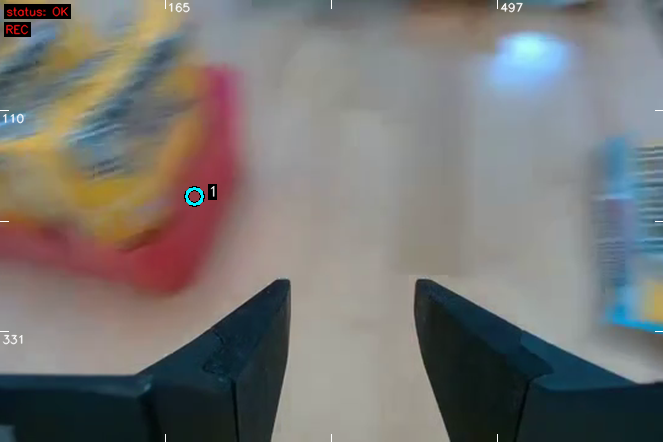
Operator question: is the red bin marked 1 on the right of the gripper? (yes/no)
No.
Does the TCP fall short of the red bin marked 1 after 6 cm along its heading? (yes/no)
Yes.
